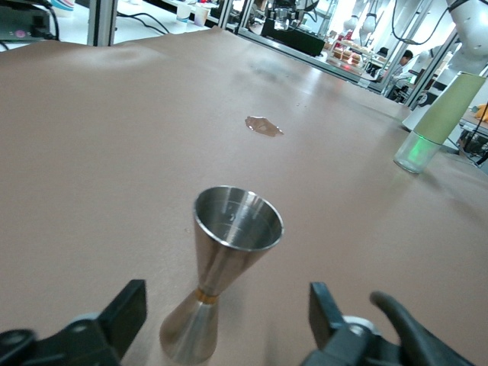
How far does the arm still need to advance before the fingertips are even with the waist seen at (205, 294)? 0.014 m
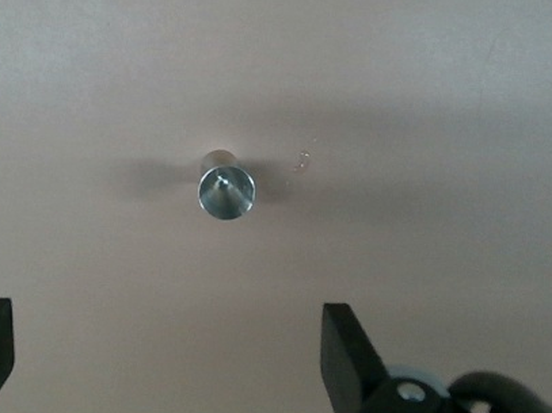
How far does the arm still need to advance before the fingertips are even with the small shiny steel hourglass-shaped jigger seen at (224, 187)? 0.285 m
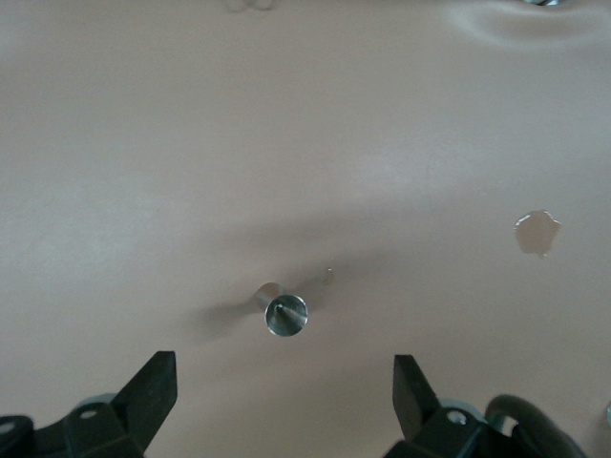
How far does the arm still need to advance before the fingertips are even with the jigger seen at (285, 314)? 0.244 m
